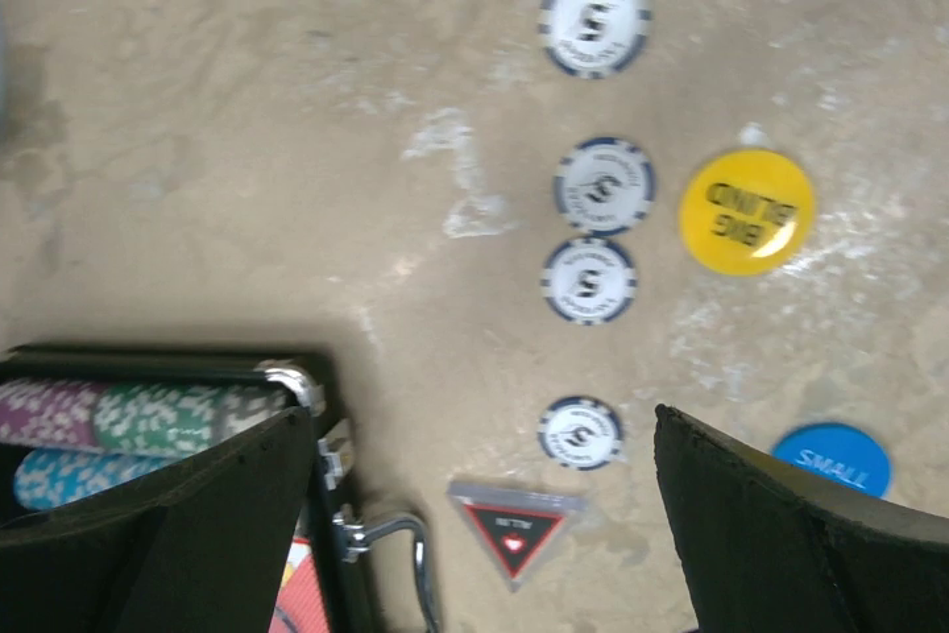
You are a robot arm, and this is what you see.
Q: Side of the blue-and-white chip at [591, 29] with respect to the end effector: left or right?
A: Right
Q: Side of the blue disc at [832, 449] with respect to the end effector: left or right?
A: Right
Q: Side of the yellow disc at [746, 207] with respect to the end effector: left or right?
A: Right
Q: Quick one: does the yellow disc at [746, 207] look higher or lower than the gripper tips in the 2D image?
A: Higher
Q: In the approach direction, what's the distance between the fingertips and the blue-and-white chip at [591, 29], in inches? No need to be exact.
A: ~6 inches
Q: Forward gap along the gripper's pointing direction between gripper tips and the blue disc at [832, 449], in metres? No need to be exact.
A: ~0.05 metres
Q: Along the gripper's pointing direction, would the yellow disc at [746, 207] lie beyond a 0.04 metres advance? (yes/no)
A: Yes
